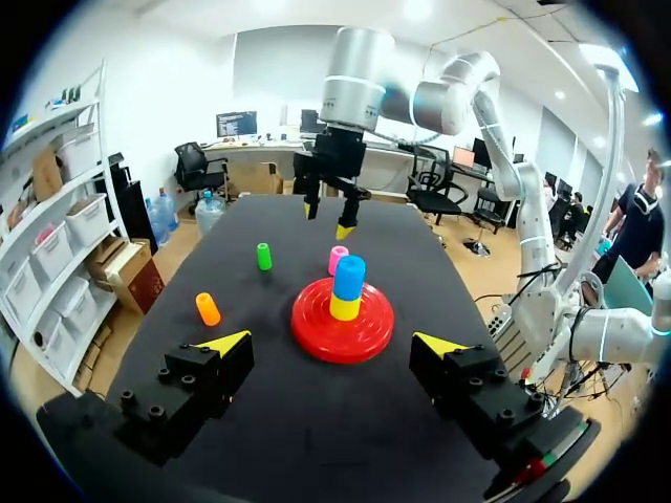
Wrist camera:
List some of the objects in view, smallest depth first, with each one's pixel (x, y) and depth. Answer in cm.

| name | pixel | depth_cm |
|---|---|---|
| blue cylinder | [350, 271] | 29.7 |
| red round plate | [327, 339] | 31.1 |
| green cylinder | [264, 259] | 45.8 |
| plastic water bottle | [209, 210] | 174.2 |
| plastic water bottle | [159, 231] | 178.2 |
| plastic water bottle | [168, 205] | 185.1 |
| black office chair | [191, 174] | 208.5 |
| black office chair | [428, 191] | 220.4 |
| computer monitor | [231, 124] | 240.8 |
| computer monitor | [461, 156] | 242.3 |
| computer monitor | [481, 157] | 242.7 |
| computer monitor | [309, 123] | 247.0 |

